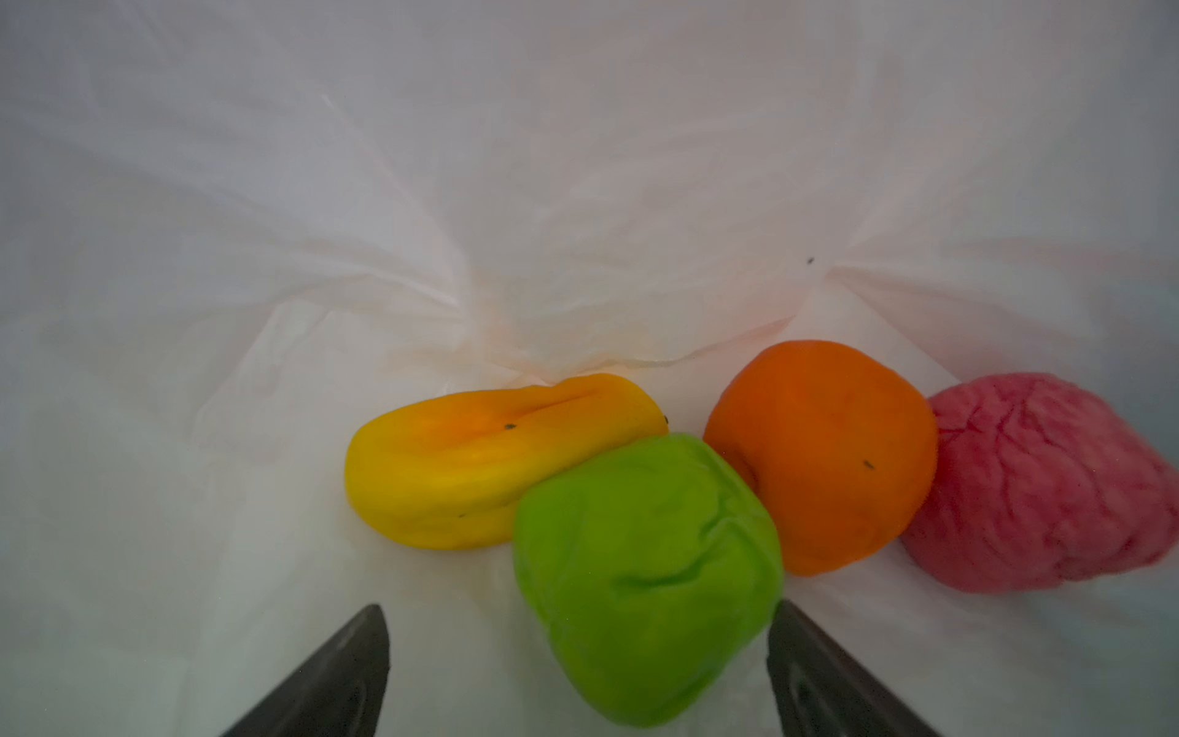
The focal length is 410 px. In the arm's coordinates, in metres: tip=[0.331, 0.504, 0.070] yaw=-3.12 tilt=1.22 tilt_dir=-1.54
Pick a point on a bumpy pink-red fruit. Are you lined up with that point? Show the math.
Bumpy pink-red fruit: pixel (1054, 497)
Going straight down, the gripper lands at: (578, 683)
Error right in the picture: about 0.147 m
Error up in the picture: about 0.036 m
Picture right, in the arm's axes = (cos(yaw), sin(yaw)) = (cos(-3.12), sin(-3.12)) = (-1.000, -0.022)
Picture up, in the arm's axes = (-sin(yaw), cos(yaw)) = (0.022, -1.000)
Move = error right * picture right + error up * picture up = 0.147 * (-1.000, -0.022) + 0.036 * (0.022, -1.000) = (-0.146, -0.039) m
Goal = tip + move = (0.331, 0.504) + (-0.146, -0.039) = (0.185, 0.465) m
Distance to move = sqrt((-0.146)^2 + (-0.039)^2) = 0.151 m
Lined up (within 0.02 m)? 0.151 >= 0.02, so no
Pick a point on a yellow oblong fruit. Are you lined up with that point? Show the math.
Yellow oblong fruit: pixel (444, 464)
Going straight down, the gripper lands at: (578, 683)
Error right in the picture: about -0.048 m
Error up in the picture: about 0.057 m
Picture right, in the arm's axes = (cos(yaw), sin(yaw)) = (cos(-3.12), sin(-3.12)) = (-1.000, -0.022)
Picture up, in the arm's axes = (-sin(yaw), cos(yaw)) = (0.022, -1.000)
Move = error right * picture right + error up * picture up = -0.048 * (-1.000, -0.022) + 0.057 * (0.022, -1.000) = (0.049, -0.056) m
Goal = tip + move = (0.331, 0.504) + (0.049, -0.056) = (0.380, 0.448) m
Distance to move = sqrt(0.049^2 + (-0.056)^2) = 0.074 m
Lined up (within 0.02 m)? 0.074 >= 0.02, so no
